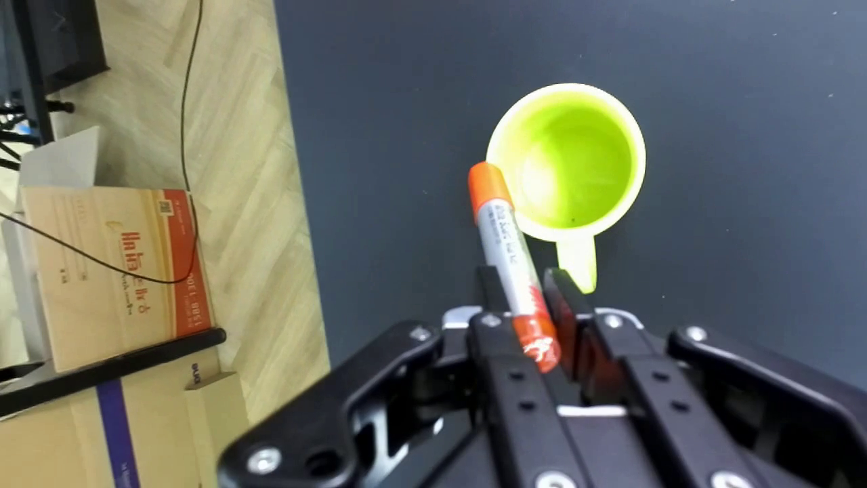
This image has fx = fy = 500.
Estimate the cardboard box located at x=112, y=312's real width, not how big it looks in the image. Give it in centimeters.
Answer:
41.3 cm
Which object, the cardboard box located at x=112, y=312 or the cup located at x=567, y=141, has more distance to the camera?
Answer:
the cardboard box
